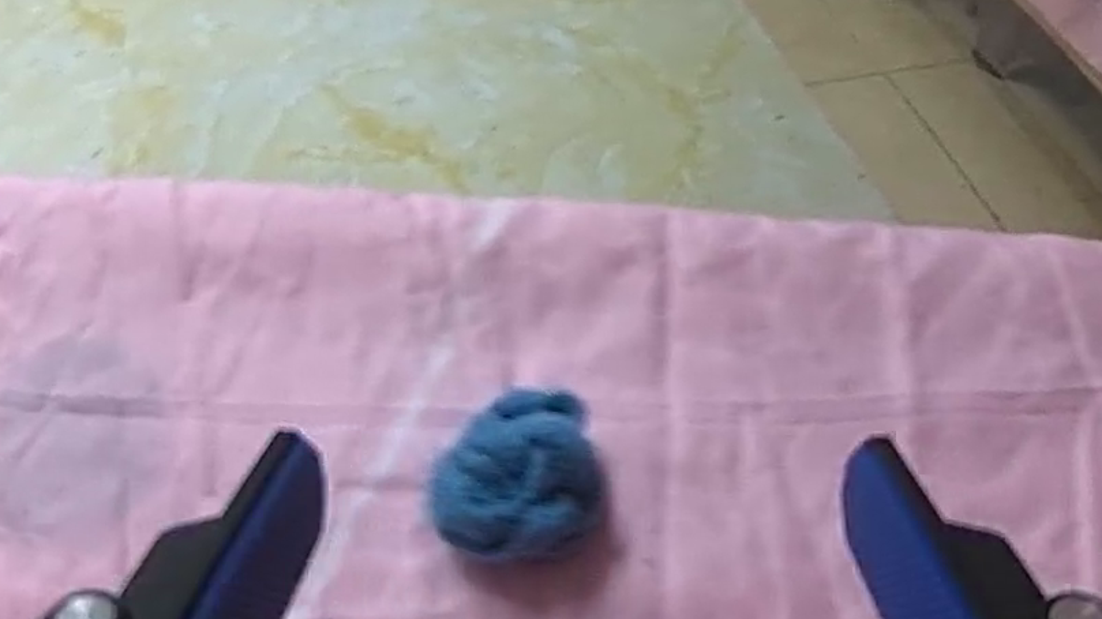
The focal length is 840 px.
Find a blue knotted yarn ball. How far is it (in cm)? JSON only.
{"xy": [518, 488], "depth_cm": 15.2}
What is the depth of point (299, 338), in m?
0.19
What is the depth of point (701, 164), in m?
1.32
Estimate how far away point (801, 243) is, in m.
0.22
